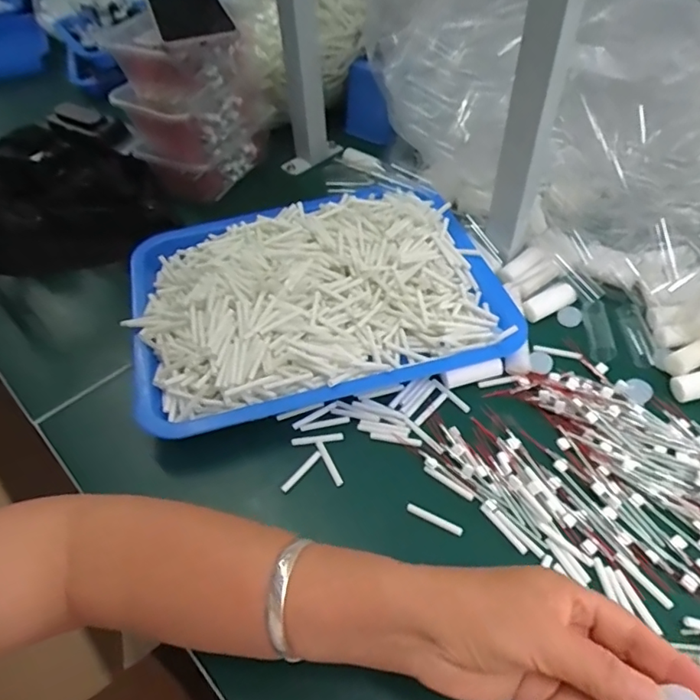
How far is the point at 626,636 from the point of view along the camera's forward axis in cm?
26.1

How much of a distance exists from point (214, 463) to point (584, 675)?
281 mm

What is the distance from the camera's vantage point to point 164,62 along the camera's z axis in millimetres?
492

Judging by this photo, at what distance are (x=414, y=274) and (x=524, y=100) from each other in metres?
0.17

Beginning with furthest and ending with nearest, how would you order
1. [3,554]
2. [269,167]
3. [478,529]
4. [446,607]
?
[269,167], [478,529], [3,554], [446,607]

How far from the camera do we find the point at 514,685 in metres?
0.26

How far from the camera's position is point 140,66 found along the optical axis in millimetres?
510

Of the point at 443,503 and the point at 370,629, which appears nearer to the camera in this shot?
the point at 370,629

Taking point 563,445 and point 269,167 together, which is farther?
point 269,167

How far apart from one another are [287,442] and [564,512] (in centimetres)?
20.8

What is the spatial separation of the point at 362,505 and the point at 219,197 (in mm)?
409

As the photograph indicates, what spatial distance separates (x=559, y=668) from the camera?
0.24 meters

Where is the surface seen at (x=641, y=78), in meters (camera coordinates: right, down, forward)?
(0.260, -0.242, 0.472)

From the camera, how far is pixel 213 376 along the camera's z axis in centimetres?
41.4

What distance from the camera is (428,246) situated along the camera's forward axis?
1.656 ft

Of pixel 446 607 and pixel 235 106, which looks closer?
pixel 446 607

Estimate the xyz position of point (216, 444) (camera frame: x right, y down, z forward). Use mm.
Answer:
(-106, 75, 421)

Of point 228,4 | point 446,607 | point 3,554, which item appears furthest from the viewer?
point 228,4

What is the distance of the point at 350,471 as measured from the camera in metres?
0.40

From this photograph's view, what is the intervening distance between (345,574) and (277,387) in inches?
6.78

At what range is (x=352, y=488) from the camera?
39.3 cm

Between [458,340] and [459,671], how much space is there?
0.842 feet

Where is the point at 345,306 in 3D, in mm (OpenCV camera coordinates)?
(-4, -39, 472)
